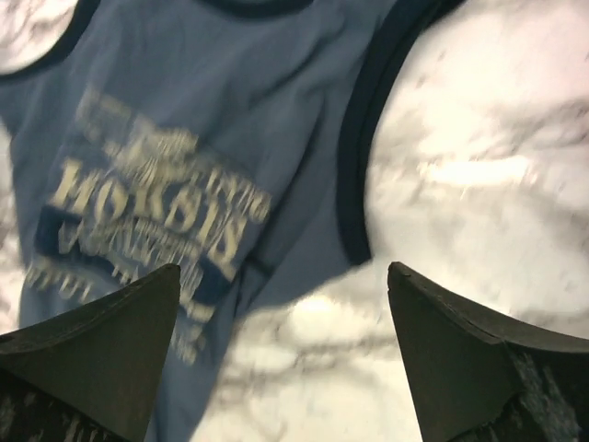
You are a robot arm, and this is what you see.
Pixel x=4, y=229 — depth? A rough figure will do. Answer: 39 centimetres
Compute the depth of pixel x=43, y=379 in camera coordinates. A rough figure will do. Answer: 7 centimetres
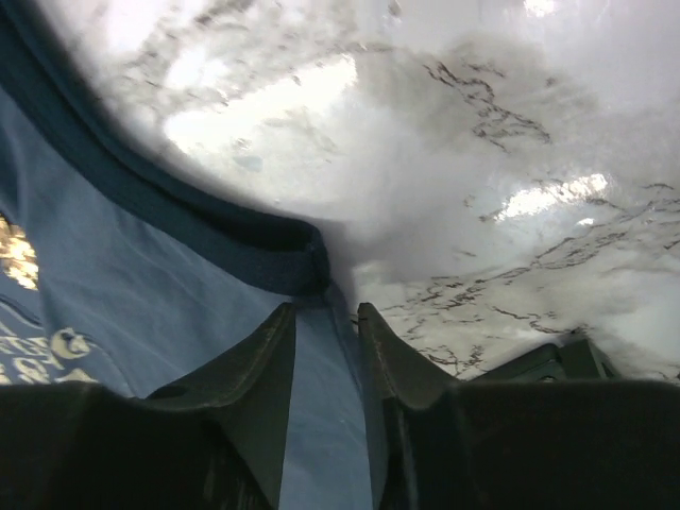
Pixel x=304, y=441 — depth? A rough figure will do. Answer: 22 centimetres
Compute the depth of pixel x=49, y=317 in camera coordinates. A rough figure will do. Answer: 21 centimetres
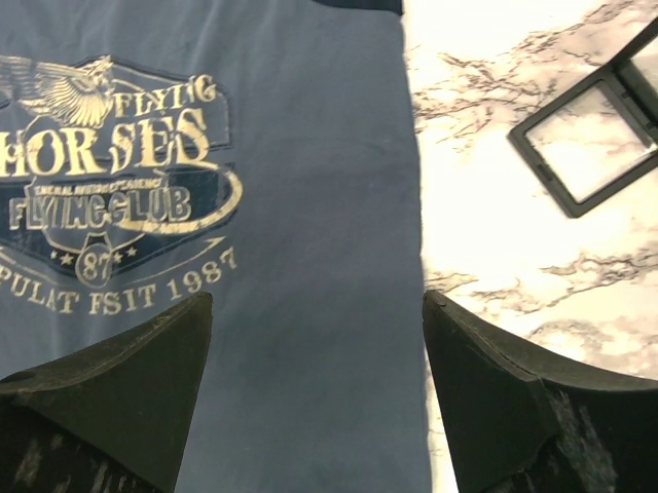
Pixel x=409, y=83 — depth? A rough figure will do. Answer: 28 centimetres
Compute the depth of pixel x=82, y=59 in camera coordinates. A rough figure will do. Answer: 32 centimetres
